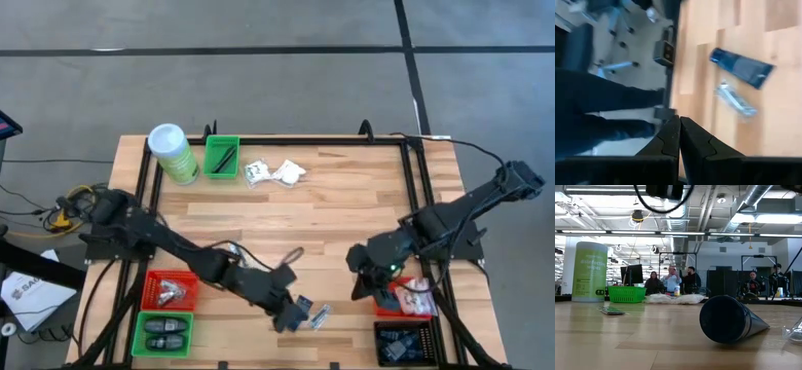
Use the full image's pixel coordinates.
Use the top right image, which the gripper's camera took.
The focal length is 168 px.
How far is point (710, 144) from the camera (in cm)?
6.7
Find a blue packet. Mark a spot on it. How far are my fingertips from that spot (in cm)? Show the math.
Where the fingertips would meet: at (679, 121), depth: about 10.9 cm
Blue packet: at (741, 63), depth: about 29.2 cm
Ahead = object depth - fingertip depth = 29.2 - 10.9 = 18.3 cm
Right of the fingertips: about 12.5 cm
Down from the fingertips: about -7.0 cm
Distance = sqrt(ahead^2 + right^2 + down^2) = sqrt(18.3^2 + 12.5^2 + (-7.0)^2) = 23.2 cm
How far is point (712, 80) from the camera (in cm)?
33.1
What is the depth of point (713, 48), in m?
0.35
